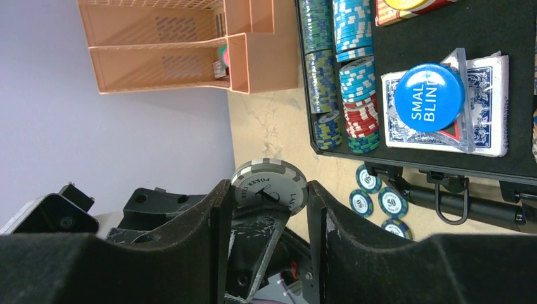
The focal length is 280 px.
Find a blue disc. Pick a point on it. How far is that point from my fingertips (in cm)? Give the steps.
Where the fingertips would meet: at (270, 184), depth ≈ 15.0 cm
Blue disc: at (429, 91), depth ≈ 19.4 cm
Ahead = object depth − fingertip depth = 19.4 − 15.0 = 4.4 cm
Right of the fingertips ≈ 11.3 cm
Down from the fingertips ≈ -6.1 cm
Straight-line distance = √(ahead² + right² + down²) = √(4.4² + 11.3² + (-6.1)²) = 13.6 cm
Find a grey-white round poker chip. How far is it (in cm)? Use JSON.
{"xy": [269, 182], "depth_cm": 13.2}
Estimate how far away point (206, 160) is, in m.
0.75
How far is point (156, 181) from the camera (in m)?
0.69
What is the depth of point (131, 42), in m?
0.56
